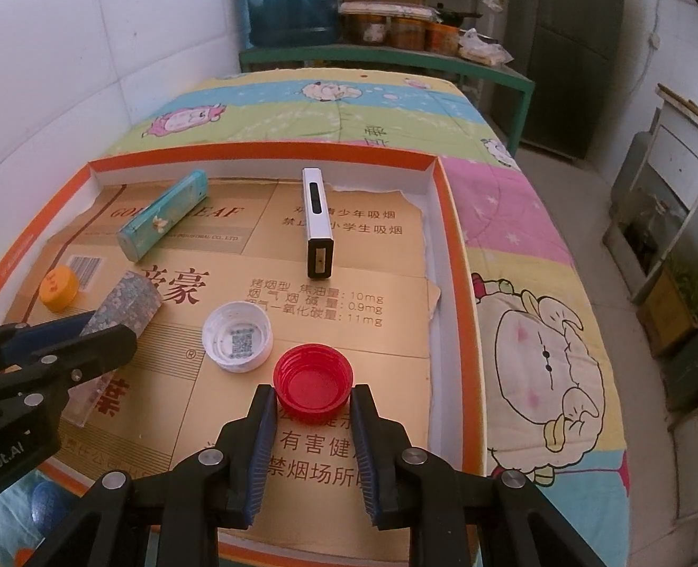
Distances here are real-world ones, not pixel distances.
distance from pixel (136, 483) to pixel (567, 468)?
Answer: about 170 mm
distance from the red bottle cap at pixel (314, 377) to the cartoon-print quilt at pixel (549, 350)?
Answer: about 126 mm
distance from the white cap at pixel (238, 337) to pixel (359, 399)?
Answer: about 60 mm
